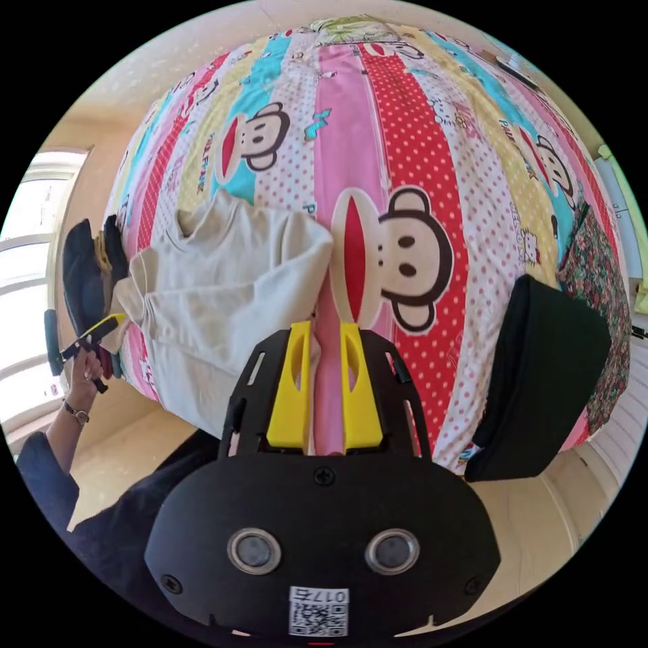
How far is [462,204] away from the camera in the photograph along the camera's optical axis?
7.37 inches

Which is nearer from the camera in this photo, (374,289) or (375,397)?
(375,397)

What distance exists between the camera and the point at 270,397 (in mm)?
72

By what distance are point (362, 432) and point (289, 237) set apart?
0.25 metres

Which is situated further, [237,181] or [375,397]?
[237,181]

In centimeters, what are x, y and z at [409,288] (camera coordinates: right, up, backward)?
(11.4, 5.4, -23.1)

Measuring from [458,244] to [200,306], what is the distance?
413 mm

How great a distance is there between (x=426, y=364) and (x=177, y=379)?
49.3 centimetres

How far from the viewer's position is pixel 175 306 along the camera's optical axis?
29.9 centimetres

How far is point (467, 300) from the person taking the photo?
0.704 ft

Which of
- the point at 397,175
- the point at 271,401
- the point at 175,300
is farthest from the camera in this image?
the point at 175,300

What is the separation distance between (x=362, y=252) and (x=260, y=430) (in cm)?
23.6

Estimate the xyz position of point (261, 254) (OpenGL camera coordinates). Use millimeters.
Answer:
(-92, 113, -262)

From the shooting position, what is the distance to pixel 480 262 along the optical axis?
19.8 centimetres

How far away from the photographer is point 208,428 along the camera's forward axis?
35.2 centimetres

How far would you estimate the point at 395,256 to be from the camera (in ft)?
0.74

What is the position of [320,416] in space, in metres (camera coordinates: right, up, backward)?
(-0.003, -0.135, -0.277)

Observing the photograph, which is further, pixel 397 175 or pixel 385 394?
pixel 397 175

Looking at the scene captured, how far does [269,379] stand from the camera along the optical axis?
8.0 centimetres

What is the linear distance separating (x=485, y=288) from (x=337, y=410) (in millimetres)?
282

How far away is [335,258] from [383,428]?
0.23 m

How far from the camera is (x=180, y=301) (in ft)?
0.97

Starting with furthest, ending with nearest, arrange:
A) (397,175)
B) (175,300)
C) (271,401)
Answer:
(175,300)
(397,175)
(271,401)
